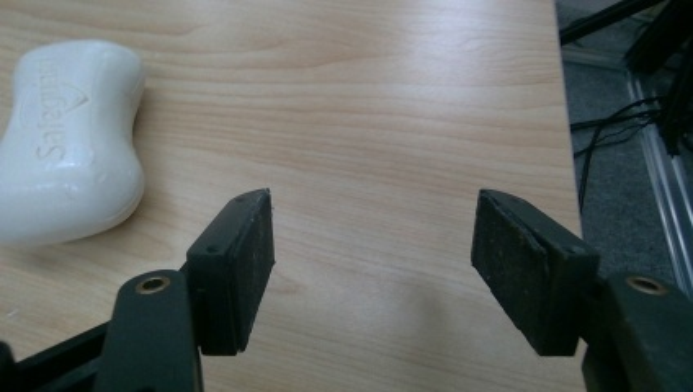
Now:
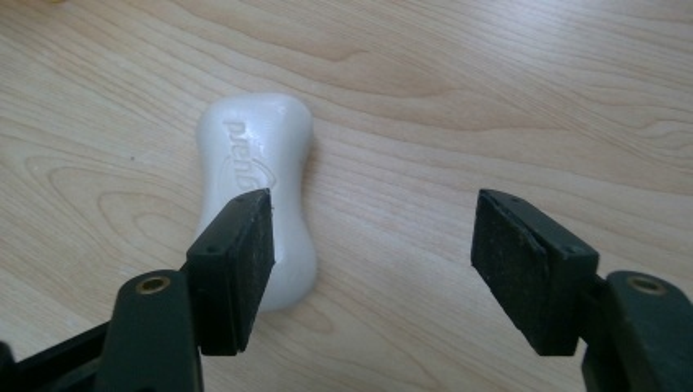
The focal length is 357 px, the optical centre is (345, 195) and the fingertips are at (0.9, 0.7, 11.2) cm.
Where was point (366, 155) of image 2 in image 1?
[210, 99]
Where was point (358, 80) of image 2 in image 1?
[202, 45]
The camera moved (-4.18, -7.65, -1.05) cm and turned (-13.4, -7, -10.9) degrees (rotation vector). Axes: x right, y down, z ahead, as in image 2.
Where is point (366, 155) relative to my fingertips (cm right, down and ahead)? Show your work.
Same point in image 1: (210, 99)
Lens distortion: small
With the camera's turn undone = (210, 99) rotated by (13.4, 7, 10.9) degrees = (276, -15)
Disparity in y = -15 − 155 = -170 px
Pixels from centre = -15 − 195 = -210 px
Depth = (focal length × move down − pixels from centre × move ahead) / disparity = (357 × (-7.65) − (-210) × (-1.05)) / (-170) = (-2731.05 − 220.5) / (-170) = -2951.55 / (-170) = 17.4 cm
Right of the camera = (x − centre x) × depth / focal length = (366 − 345) × 17.4 / 357 = 1.0 cm
Down from the camera = (y − centre y) × depth / focal length = (155 − 195) × 17.4 / 357 = -1.9 cm
Offset = (right, down, depth) − fingertips = (1.0, -1.9, 17.4) − (0.9, 0.7, 11.2) = (0.1, -2.6, 6.2) cm
Between the fingers? no
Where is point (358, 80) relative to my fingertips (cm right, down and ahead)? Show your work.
Same point in image 1: (202, 45)
Lens distortion: small
With the camera's turn undone = (202, 45) rotated by (13.4, 7, 10.9) degrees = (276, -82)
Disparity in y = -82 − 80 = -162 px
Pixels from centre = -82 − 195 = -277 px
Depth = (focal length × move down − pixels from centre × move ahead) / disparity = (357 × (-7.65) − (-277) × (-1.05)) / (-162) = (-2731.05 − 290.85) / (-162) = -3021.9 / (-162) = 18.7 cm
Right of the camera = (x − centre x) × depth / focal length = (358 − 345) × 18.7 / 357 = 0.7 cm
Down from the camera = (y − centre y) × depth / focal length = (80 − 195) × 18.7 / 357 = -6.0 cm
Offset = (right, down, depth) − fingertips = (0.7, -6.0, 18.7) − (0.9, 0.7, 11.2) = (-0.2, -6.7, 7.5) cm
Between the fingers? no
